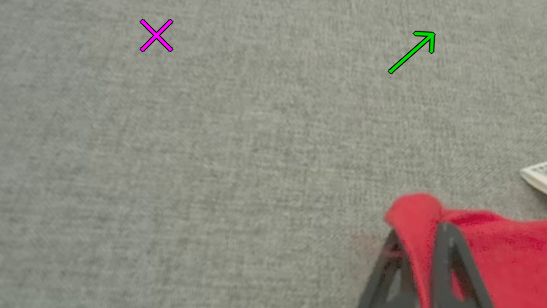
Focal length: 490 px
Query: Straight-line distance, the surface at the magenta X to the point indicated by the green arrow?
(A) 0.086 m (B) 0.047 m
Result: A
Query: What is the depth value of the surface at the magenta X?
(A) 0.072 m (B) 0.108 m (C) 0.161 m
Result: C
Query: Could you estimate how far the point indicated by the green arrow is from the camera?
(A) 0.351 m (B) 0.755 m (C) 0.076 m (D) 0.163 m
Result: D
